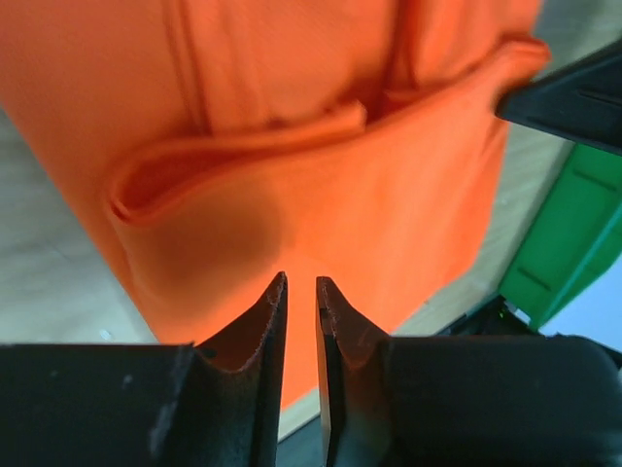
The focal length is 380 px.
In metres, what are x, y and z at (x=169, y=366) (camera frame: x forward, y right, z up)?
(0.033, -0.012, -0.011)

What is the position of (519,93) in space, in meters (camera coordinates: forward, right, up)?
(0.201, 0.110, 0.075)

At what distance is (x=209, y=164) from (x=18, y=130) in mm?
50

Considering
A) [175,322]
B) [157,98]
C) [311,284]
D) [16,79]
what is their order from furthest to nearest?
[311,284]
[175,322]
[157,98]
[16,79]

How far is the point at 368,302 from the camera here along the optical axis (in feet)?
0.759

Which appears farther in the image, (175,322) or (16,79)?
(175,322)

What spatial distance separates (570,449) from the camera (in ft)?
0.095

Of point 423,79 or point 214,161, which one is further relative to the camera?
point 423,79

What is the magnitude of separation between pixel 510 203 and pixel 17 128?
35.6 centimetres

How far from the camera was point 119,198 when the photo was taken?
11.1cm

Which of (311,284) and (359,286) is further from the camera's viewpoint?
(359,286)

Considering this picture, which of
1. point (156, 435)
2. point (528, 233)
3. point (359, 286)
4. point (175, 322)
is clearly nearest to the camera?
point (156, 435)

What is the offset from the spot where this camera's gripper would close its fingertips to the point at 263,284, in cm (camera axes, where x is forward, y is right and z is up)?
(1.0, -1.7, -0.2)

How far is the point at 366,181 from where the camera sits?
0.164 metres

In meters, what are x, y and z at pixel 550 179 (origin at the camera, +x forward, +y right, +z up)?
(0.376, 0.237, 0.056)

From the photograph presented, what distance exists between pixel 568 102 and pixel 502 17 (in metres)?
0.061

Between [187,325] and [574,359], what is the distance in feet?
0.438

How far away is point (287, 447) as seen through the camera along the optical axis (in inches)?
12.63

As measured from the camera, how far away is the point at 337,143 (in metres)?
0.145

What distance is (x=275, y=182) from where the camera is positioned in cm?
13.4

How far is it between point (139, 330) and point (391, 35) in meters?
0.157

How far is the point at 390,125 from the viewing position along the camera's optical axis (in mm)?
155

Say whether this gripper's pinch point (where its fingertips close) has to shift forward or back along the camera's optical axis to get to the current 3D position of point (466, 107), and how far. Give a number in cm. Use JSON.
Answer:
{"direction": "forward", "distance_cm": 3.2}

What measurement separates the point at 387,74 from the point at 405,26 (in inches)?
0.75

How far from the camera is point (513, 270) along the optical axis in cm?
44.3

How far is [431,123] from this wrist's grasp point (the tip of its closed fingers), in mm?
91

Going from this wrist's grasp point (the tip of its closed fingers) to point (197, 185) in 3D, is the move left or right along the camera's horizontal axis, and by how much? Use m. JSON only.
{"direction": "left", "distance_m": 0.032}
